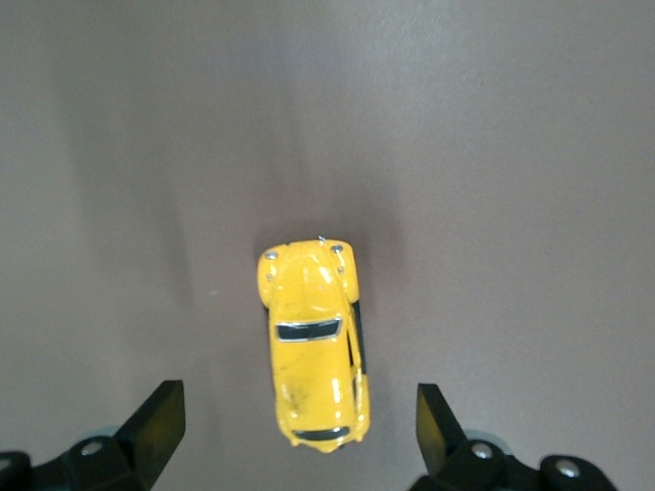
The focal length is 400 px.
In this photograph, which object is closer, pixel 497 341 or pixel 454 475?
pixel 454 475

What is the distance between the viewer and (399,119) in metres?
0.192

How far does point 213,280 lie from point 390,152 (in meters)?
0.111

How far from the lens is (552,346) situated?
19.9 centimetres

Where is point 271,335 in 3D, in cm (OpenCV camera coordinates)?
(-2.7, 4.1, 18.3)

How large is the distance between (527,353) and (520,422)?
0.037 metres

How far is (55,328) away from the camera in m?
0.212

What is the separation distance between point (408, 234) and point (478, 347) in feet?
0.223

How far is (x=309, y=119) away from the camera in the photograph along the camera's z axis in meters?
0.194

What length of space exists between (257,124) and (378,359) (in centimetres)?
13.4

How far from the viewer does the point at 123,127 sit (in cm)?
20.0

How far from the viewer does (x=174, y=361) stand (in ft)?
0.691

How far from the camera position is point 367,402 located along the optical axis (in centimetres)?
19.3

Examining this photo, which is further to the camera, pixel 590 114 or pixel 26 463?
pixel 590 114

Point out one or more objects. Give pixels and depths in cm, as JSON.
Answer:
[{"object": "yellow beetle car", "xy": [312, 342], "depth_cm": 17.6}]

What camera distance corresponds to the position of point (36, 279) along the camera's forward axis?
0.689 feet

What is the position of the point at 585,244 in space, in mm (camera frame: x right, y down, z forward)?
(126, -1, 193)

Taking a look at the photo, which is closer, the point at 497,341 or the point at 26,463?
the point at 26,463
